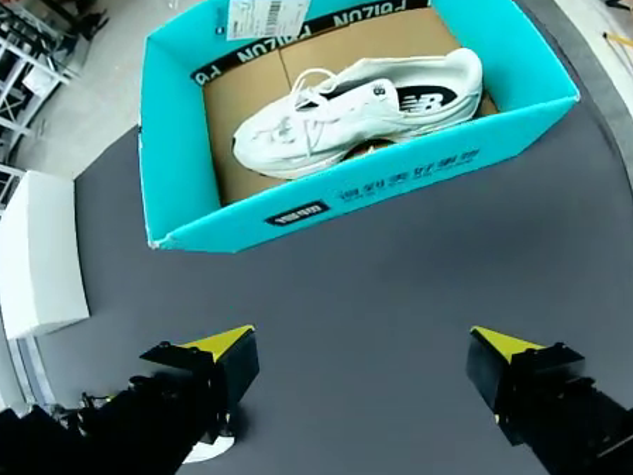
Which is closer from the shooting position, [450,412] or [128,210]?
[450,412]

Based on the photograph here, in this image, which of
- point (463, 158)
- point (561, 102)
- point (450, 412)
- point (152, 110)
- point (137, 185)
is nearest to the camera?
point (561, 102)

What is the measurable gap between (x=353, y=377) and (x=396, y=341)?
7.1 centimetres

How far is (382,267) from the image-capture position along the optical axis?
338 millimetres

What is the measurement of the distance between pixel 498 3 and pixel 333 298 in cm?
39.0

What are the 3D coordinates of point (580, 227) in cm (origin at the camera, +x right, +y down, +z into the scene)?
(34.2, -0.9, 27.5)

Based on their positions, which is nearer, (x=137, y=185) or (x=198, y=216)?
(x=198, y=216)

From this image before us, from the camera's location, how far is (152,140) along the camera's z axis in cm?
26.9

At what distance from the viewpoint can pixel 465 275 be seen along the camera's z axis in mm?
313

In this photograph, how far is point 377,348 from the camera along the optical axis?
1.092 ft

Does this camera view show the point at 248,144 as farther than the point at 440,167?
Yes

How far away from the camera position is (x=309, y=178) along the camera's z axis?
0.664ft

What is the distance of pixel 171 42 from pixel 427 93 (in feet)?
1.13

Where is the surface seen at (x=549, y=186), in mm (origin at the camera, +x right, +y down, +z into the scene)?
(295, -64, 290)

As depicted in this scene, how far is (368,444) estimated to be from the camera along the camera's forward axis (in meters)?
0.33

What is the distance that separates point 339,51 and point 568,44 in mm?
405

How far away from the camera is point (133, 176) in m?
0.45

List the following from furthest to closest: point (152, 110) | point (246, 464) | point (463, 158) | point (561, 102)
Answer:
1. point (246, 464)
2. point (152, 110)
3. point (463, 158)
4. point (561, 102)

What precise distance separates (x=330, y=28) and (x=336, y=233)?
0.31 m

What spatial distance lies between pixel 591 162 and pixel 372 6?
1.295 ft

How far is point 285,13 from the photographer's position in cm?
31.7

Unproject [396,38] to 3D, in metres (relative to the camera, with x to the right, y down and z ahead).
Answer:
(0.106, -0.288, 0.347)

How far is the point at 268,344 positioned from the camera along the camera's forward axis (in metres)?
0.37
